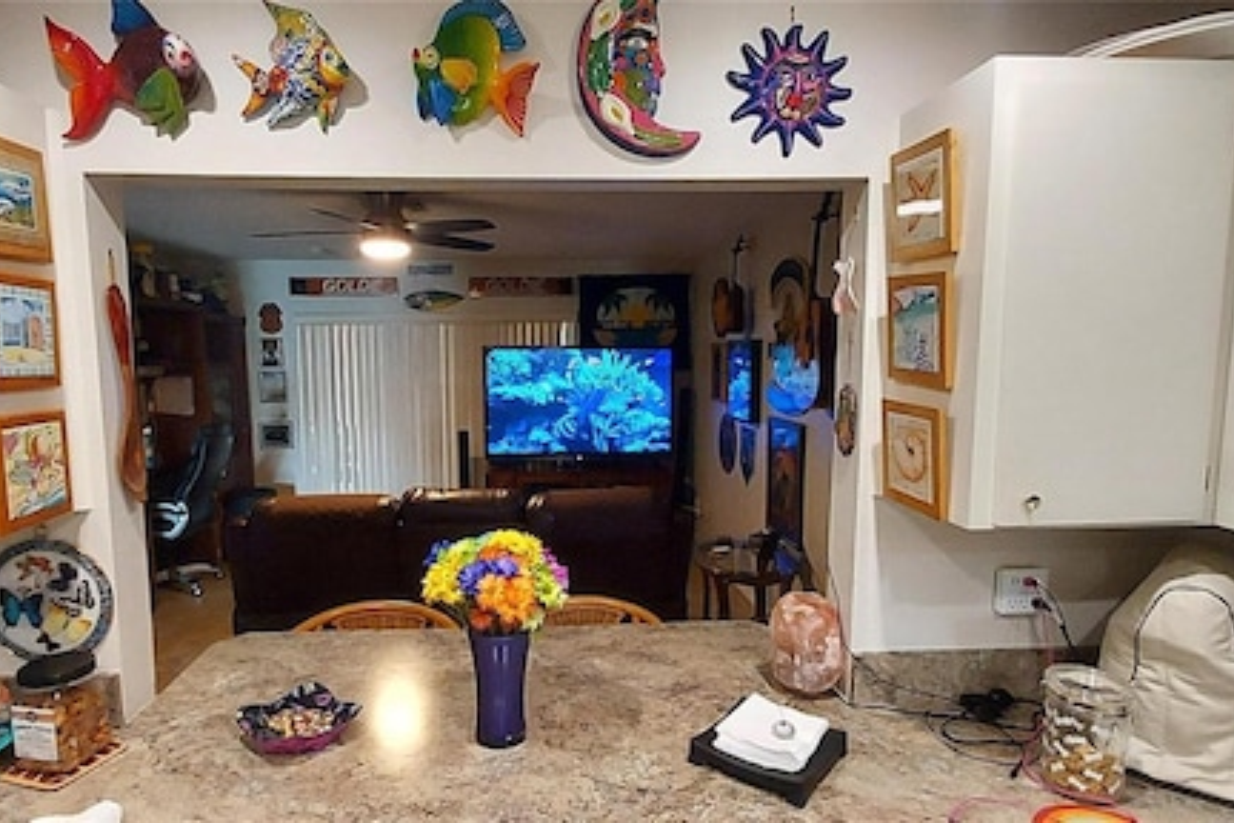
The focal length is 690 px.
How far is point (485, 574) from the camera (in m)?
1.30
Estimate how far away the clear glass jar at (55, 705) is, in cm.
129.2
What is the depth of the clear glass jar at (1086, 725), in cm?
124.3
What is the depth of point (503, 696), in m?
1.35
